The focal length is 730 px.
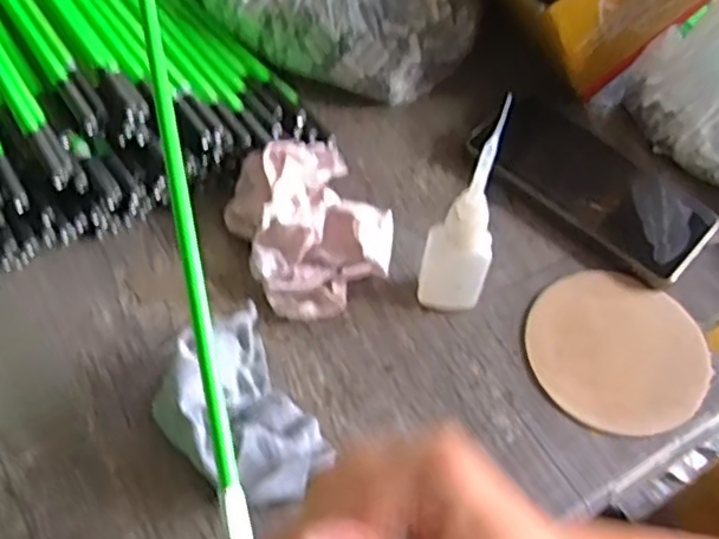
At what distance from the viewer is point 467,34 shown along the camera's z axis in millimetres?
523

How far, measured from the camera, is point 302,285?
41.8 centimetres

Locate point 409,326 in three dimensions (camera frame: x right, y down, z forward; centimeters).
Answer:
(2.9, 3.5, 42.3)

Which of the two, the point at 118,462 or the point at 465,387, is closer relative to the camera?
the point at 118,462

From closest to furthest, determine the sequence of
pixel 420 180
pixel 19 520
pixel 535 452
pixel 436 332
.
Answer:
pixel 19 520 → pixel 535 452 → pixel 436 332 → pixel 420 180

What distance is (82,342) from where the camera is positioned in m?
0.403

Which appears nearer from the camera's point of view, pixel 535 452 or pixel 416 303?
pixel 535 452

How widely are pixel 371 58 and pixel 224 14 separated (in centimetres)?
10.6

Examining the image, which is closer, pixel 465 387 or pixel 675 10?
pixel 465 387

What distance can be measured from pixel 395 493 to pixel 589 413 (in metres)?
0.199

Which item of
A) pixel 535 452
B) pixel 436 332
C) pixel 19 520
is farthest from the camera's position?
pixel 436 332

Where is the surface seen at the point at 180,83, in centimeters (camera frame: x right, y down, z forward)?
(-10.9, -11.1, 46.7)

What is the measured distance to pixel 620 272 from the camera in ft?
1.471

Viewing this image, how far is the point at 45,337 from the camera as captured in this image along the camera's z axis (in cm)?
40.3

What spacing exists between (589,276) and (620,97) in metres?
0.162

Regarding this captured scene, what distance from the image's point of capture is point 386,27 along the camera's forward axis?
490 millimetres

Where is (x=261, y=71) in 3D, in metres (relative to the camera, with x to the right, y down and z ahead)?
(-0.064, -0.128, 0.506)

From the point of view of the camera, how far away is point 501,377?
0.408 metres

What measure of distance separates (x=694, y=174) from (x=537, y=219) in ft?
0.384

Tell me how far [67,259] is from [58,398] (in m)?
0.088

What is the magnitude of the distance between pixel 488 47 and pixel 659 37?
4.54 inches

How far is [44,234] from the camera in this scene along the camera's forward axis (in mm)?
417

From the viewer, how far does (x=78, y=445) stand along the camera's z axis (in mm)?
368
